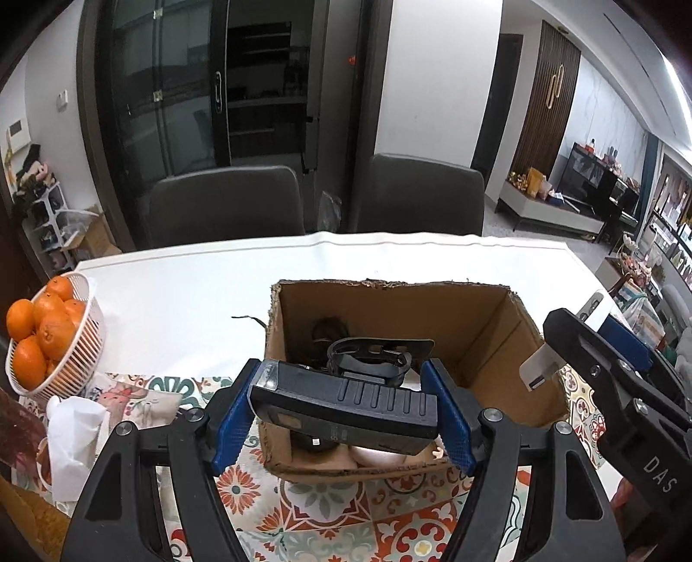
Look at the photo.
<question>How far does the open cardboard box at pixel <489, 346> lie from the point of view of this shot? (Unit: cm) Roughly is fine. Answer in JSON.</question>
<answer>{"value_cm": 27}</answer>
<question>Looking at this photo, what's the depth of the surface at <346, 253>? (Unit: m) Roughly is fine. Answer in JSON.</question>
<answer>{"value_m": 0.49}</answer>
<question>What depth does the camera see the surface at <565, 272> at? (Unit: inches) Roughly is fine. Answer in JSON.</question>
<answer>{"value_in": 21}</answer>
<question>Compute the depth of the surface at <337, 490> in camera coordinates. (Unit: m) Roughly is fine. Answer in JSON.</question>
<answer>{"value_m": 0.22}</answer>
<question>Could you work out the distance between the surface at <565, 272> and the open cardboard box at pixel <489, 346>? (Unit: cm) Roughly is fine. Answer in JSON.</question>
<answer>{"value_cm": 53}</answer>
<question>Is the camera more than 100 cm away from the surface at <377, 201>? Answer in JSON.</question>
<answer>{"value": false}</answer>
